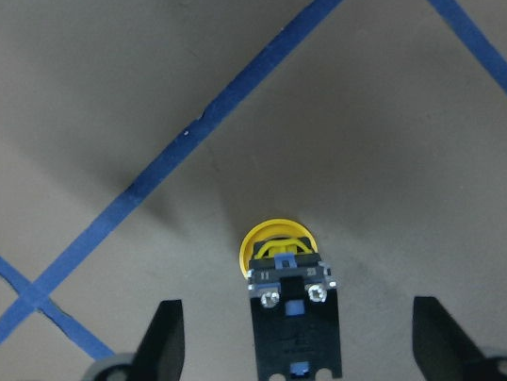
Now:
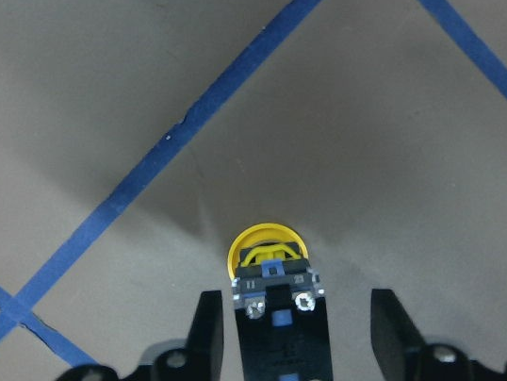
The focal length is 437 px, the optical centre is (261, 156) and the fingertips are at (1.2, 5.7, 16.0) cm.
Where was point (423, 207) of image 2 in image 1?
[431, 208]
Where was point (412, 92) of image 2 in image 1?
[424, 96]
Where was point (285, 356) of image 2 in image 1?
[296, 344]
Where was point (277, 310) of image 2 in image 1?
[290, 300]
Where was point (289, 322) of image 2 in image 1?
[302, 312]
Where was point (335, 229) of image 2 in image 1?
[344, 227]
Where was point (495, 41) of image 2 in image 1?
[506, 47]
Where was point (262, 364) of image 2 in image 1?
[274, 351]
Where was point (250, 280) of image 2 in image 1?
[264, 271]
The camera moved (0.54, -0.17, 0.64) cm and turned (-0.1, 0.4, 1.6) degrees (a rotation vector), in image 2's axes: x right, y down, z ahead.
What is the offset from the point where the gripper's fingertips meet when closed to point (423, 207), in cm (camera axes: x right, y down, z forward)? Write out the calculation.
In image 1: (431, 208)
Lens distortion: small
Corrected for the turn = (431, 208) rotated by (0.1, -0.4, -1.6) degrees = (429, 202)
Disparity in x = 429 - 423 = 6 px, too small to triangulate
Estimated depth ≈ 21.5 cm
Right of the camera = (x - centre x) × depth / focal length = (423 - 261) × 21.5 / 437 = 8.0 cm
Down from the camera = (y - centre y) × depth / focal length = (207 - 156) × 21.5 / 437 = 2.5 cm
From the fingertips = (right, down, depth) - fingertips = (8.0, 2.5, 21.5) - (1.2, 5.7, 16.0) = (6.8, -3.2, 5.5) cm
Between the fingers? no
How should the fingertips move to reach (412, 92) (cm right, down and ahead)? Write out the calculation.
In image 1: (424, 96)
Lens distortion: small
Corrected for the turn = (424, 96) rotated by (0.1, -0.4, -1.6) degrees = (419, 91)
Disparity in x = 419 - 412 = 7 px, too small to triangulate
Estimated depth ≈ 20.6 cm
Right of the camera = (x - centre x) × depth / focal length = (412 - 261) × 20.6 / 437 = 7.1 cm
Down from the camera = (y - centre y) × depth / focal length = (92 - 156) × 20.6 / 437 = -3.0 cm
From the fingertips = (right, down, depth) - fingertips = (7.1, -3.0, 20.6) - (1.2, 5.7, 16.0) = (5.9, -8.7, 4.6) cm
Between the fingers? no
